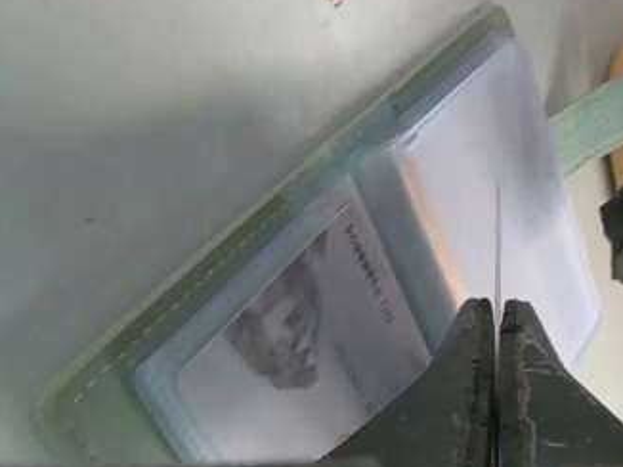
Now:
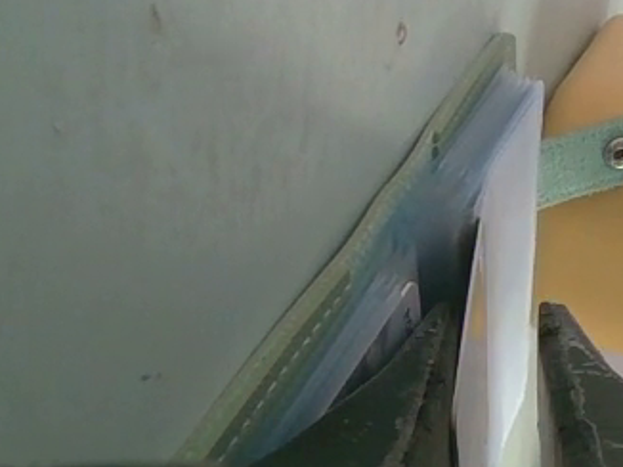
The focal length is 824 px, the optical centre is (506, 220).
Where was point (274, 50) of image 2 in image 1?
[174, 11]
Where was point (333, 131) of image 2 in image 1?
[262, 70]
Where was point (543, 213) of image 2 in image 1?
[605, 160]
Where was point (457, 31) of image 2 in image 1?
out of view
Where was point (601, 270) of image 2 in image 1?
out of view
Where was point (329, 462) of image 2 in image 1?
on the gripper
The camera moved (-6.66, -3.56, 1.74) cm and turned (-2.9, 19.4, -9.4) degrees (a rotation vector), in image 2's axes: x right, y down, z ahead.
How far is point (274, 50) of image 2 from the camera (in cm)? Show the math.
In image 1: (174, 11)
Lens distortion: small
Corrected for the turn = (174, 11) rotated by (2.9, -19.4, 9.4) degrees = (-171, -179)
Shift in x = -171 - 274 = -445 px
Pixels from centre = -171 - 506 = -677 px
Depth = (focal length * move right - pixels from centre * move ahead) / shift = (824 * (-6.66) - (-677) * 1.74) / (-445) = (-5487.84 - (-1177.98)) / (-445) = -4309.86 / (-445) = 9.7 cm
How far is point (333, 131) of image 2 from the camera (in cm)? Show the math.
In image 1: (262, 70)
Lens distortion: small
Corrected for the turn = (262, 70) rotated by (2.9, -19.4, 9.4) degrees = (-55, -76)
Shift in x = -55 - 333 = -388 px
Pixels from centre = -55 - 506 = -561 px
Depth = (focal length * move right - pixels from centre * move ahead) / shift = (824 * (-6.66) - (-561) * 1.74) / (-388) = (-5487.84 - (-976.14)) / (-388) = -4511.7 / (-388) = 11.6 cm
